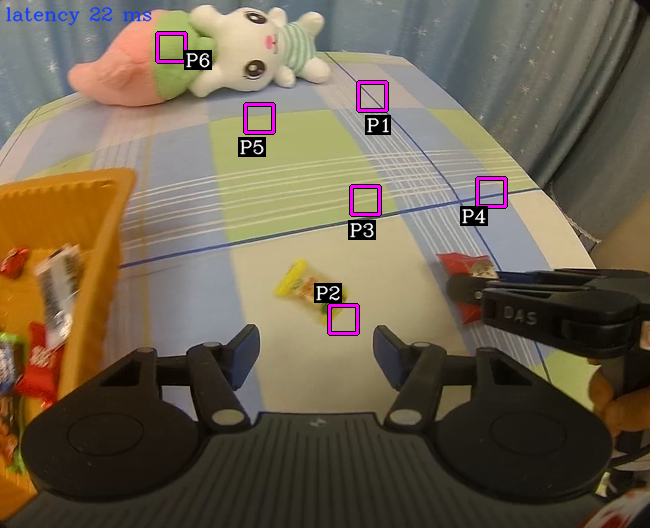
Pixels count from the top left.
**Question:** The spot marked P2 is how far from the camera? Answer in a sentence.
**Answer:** That's 8.0 in.

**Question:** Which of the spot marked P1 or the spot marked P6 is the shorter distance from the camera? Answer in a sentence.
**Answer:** It looks like the spot marked P6 is nearer.

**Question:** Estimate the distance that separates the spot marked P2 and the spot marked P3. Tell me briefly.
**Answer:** roughly 4.5 in

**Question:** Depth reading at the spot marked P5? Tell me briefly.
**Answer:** Maybe 12.6 in.

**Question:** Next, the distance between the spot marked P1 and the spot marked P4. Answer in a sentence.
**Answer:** They're about 8.3 in apart.

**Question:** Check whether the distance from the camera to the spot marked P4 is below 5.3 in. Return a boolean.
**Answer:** False

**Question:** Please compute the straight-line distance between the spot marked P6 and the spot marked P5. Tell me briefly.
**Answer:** roughly 5.7 in

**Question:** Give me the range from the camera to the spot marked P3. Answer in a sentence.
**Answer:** I'd estimate 10.4 in.

